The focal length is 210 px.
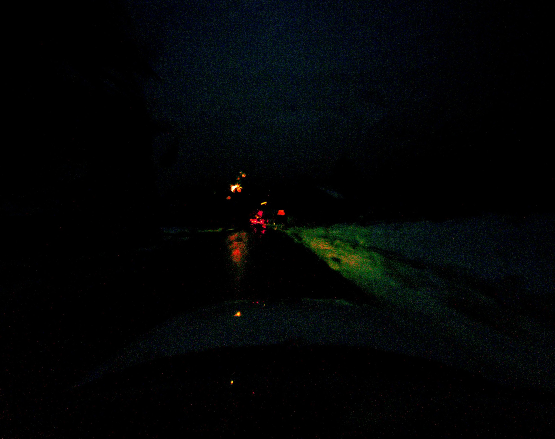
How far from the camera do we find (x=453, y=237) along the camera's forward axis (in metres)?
10.8

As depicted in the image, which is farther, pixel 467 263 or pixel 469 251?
pixel 469 251

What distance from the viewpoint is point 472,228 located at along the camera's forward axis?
1348 centimetres

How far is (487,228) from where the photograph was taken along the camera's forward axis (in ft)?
42.5

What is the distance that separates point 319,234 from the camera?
17.9m

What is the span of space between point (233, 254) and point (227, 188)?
4334cm

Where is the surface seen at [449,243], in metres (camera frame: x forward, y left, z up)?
(8.69, -7.02, -1.04)

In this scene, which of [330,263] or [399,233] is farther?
[399,233]

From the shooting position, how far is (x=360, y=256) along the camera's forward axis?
710 cm

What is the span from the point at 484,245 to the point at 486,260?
8.36 ft

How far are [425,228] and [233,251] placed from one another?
45.2 ft

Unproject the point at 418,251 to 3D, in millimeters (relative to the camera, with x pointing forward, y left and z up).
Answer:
(7476, -4933, -1182)

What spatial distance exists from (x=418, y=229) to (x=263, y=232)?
1447cm

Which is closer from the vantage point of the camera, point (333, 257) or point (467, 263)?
point (467, 263)

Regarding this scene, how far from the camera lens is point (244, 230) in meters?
28.0

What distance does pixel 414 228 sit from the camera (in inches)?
601

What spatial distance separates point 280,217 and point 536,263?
27.0 meters

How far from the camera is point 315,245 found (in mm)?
11037

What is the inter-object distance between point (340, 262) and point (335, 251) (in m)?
1.83

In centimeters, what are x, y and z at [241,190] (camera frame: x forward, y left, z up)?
(5302, 1014, 698)

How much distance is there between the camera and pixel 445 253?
6813mm

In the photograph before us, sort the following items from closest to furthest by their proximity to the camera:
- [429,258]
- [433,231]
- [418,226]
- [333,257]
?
[429,258], [333,257], [433,231], [418,226]

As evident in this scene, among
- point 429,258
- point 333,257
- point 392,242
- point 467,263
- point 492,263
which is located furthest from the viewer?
point 392,242
